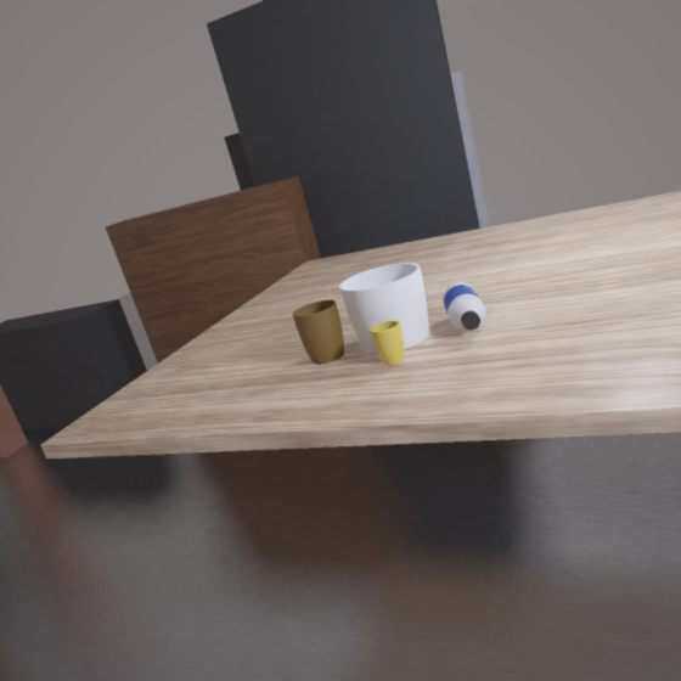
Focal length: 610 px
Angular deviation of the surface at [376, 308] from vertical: 3 degrees
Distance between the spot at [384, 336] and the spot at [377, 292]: 80 millimetres
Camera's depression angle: 18 degrees
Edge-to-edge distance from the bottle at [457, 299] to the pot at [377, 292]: 33 millimetres
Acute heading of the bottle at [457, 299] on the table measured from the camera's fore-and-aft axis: 8 degrees
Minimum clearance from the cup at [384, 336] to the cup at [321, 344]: 82 millimetres
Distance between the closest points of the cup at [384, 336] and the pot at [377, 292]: 8 millimetres
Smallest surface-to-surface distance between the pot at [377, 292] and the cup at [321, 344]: 14 millimetres
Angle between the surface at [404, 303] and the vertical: 3 degrees
